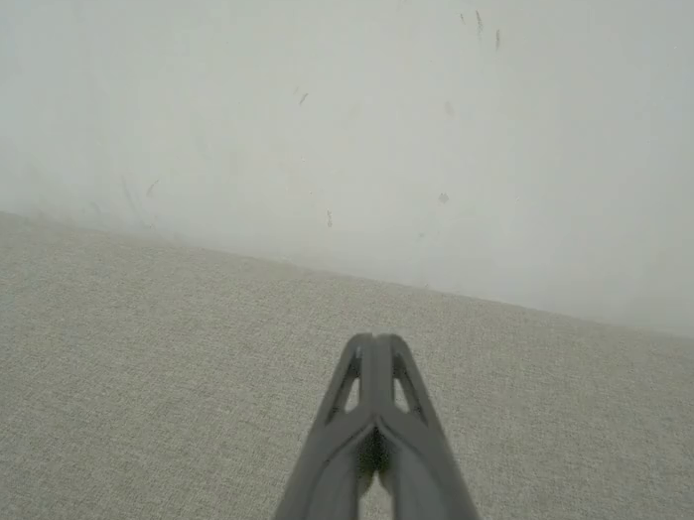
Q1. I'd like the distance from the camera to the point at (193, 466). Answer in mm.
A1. Maybe 243 mm.

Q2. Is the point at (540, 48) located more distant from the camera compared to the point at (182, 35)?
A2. No.

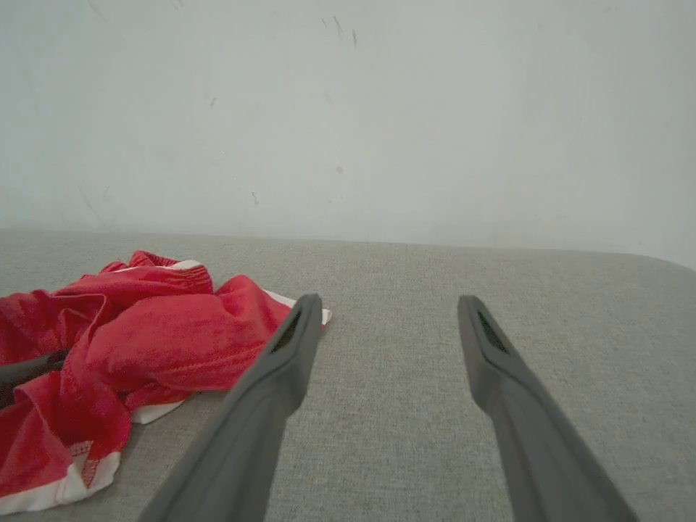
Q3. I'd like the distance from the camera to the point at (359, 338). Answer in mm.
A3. Maybe 245 mm.

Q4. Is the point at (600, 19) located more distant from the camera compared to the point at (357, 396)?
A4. Yes.

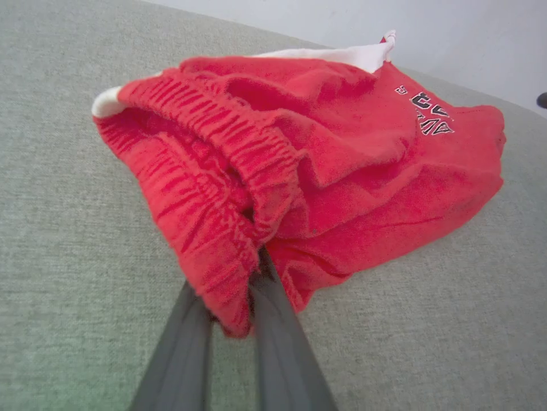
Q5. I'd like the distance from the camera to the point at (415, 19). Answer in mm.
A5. Maybe 459 mm.

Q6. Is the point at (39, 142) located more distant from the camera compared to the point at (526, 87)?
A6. No.

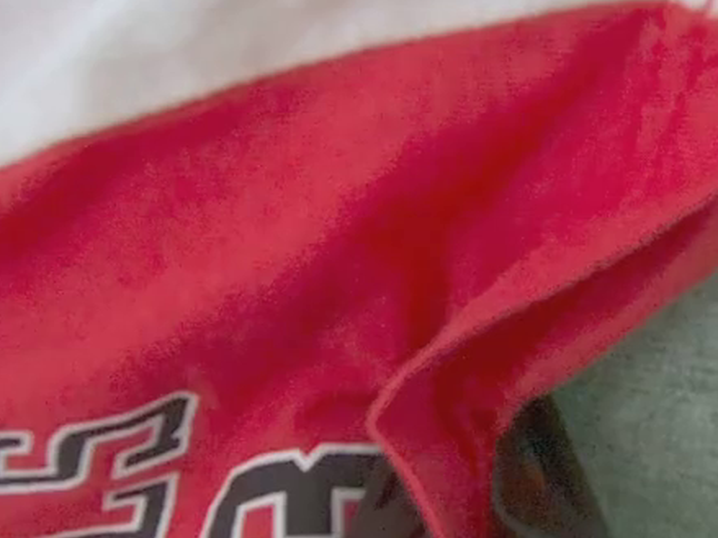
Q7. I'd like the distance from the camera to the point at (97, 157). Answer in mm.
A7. Maybe 100 mm.

